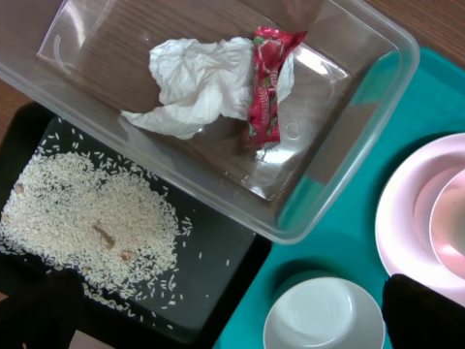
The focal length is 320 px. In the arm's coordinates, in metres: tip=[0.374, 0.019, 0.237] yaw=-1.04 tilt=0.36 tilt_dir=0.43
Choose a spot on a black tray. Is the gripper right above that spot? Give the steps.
Black tray: at (221, 238)
Where the gripper would land: (225, 198)
Error right in the image ≈ -0.004 m
Error up in the image ≈ -0.059 m
Image right, in the arm's axes = (cos(yaw), sin(yaw)) = (cos(-1.04), sin(-1.04)) = (0.506, -0.862)
Image up, in the arm's axes = (-sin(yaw), cos(yaw)) = (0.862, 0.506)
Move = error right * image right + error up * image up = -0.004 * (0.506, -0.862) + (-0.059) * (0.862, 0.506) = (-0.053, -0.026) m
Goal = tip + move = (0.374, 0.019) + (-0.053, -0.026) = (0.321, -0.007) m
Length of the move = sqrt((-0.053)^2 + (-0.026)^2) = 0.059 m
Lined up (within 0.02 m)? 0.059 >= 0.02, so no
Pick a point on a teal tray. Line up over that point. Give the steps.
Teal tray: at (449, 105)
Where the gripper would land: (225, 198)
Error right in the image ≈ 0.237 m
Error up in the image ≈ 0.087 m
Image right, in the arm's axes = (cos(yaw), sin(yaw)) = (cos(-1.04), sin(-1.04)) = (0.506, -0.862)
Image up, in the arm's axes = (-sin(yaw), cos(yaw)) = (0.862, 0.506)
Move = error right * image right + error up * image up = 0.237 * (0.506, -0.862) + 0.087 * (0.862, 0.506) = (0.195, -0.160) m
Goal = tip + move = (0.374, 0.019) + (0.195, -0.160) = (0.569, -0.141) m
Length of the move = sqrt(0.195^2 + (-0.160)^2) = 0.252 m
Already lined up (within 0.02 m)? 0.252 >= 0.02, so no
